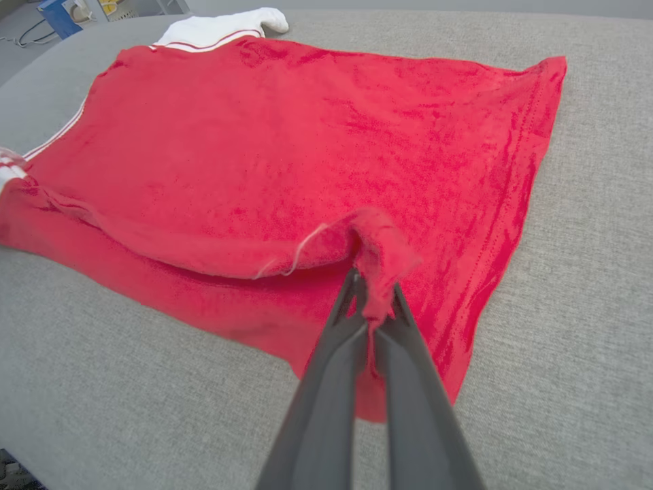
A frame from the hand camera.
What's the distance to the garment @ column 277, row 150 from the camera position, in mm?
246 millimeters
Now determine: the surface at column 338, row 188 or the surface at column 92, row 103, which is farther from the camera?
the surface at column 92, row 103
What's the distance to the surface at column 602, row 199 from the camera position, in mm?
172 millimeters
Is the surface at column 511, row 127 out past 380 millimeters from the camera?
no
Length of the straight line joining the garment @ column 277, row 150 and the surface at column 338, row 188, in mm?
61 millimeters
